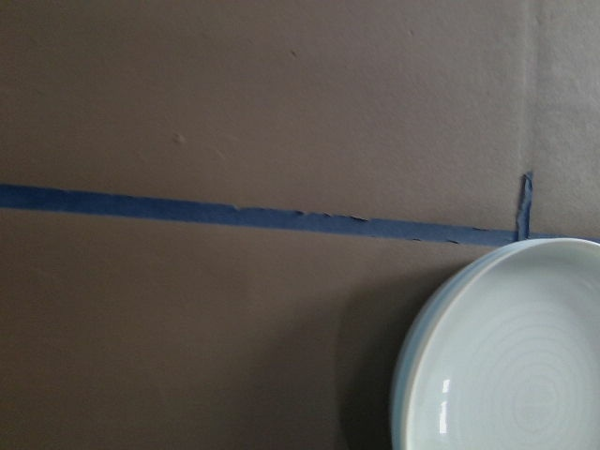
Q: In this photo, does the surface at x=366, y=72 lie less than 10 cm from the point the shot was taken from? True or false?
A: False.
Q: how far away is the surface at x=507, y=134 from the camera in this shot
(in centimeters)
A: 25.8 cm, roughly.
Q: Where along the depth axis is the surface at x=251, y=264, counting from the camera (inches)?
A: 8.4 in or so.
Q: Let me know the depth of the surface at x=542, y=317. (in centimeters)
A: Maybe 24.8 cm.
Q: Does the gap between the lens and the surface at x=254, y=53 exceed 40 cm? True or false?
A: False.
